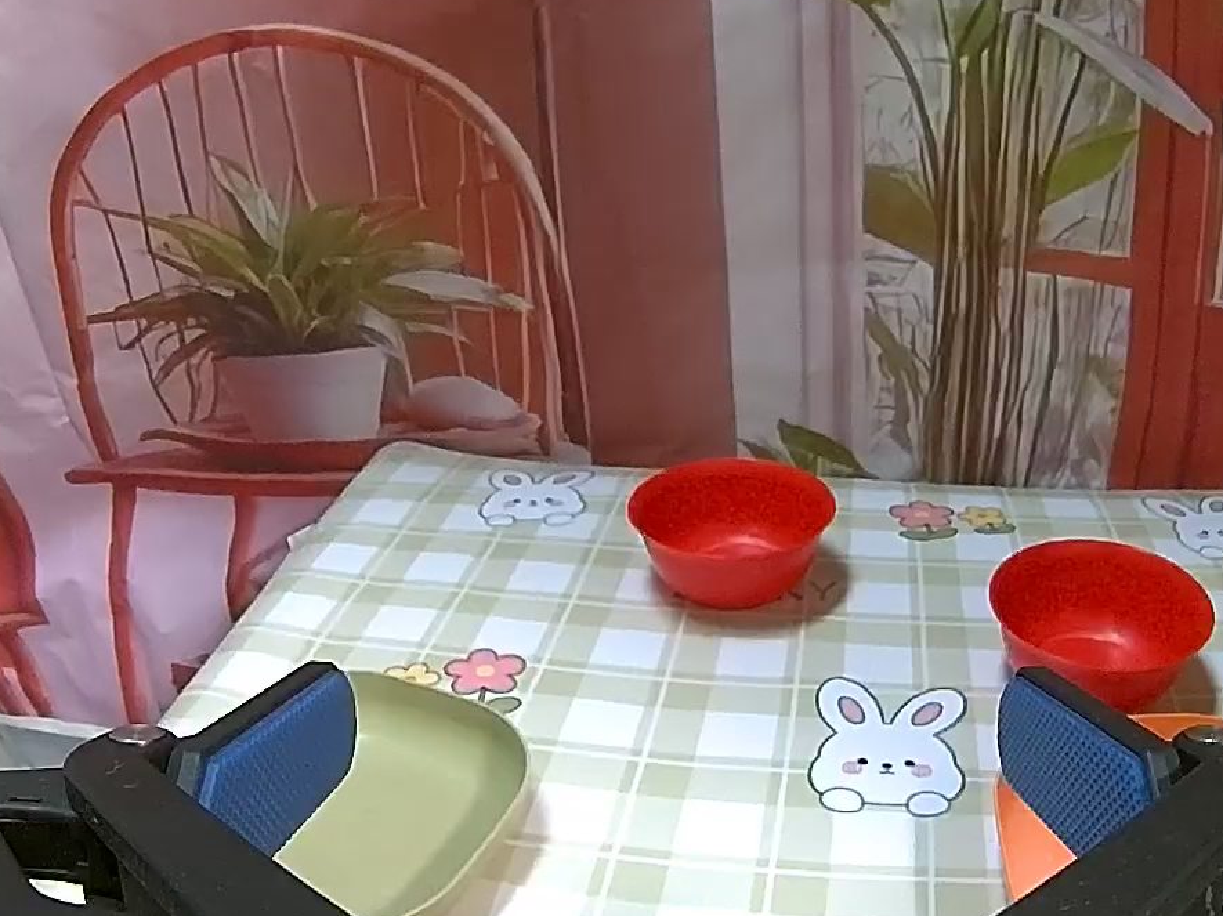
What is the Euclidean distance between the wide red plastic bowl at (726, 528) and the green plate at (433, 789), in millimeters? 237 millimeters
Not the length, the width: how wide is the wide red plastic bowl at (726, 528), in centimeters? 10.0 centimeters
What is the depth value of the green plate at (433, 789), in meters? 0.436 meters
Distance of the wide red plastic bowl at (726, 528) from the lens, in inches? 23.6 inches
